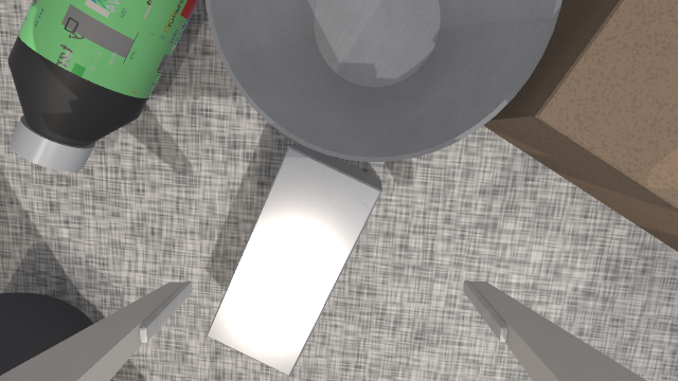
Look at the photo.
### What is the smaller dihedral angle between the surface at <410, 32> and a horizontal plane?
About 0°

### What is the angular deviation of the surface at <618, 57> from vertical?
About 90°

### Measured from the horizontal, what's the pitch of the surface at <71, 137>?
About 59°

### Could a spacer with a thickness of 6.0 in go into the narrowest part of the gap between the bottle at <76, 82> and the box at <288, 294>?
Nope

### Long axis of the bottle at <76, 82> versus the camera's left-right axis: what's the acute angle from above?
About 57°

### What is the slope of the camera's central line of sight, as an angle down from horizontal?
About 80°

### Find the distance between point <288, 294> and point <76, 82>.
About 4.9 in

